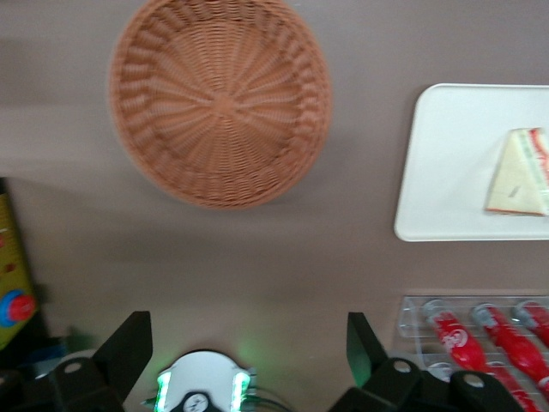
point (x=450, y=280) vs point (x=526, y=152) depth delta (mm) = 132
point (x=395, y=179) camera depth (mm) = 556
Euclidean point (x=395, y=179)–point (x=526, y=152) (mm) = 196
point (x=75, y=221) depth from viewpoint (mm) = 558
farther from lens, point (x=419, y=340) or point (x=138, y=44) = point (x=419, y=340)
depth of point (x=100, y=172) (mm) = 526
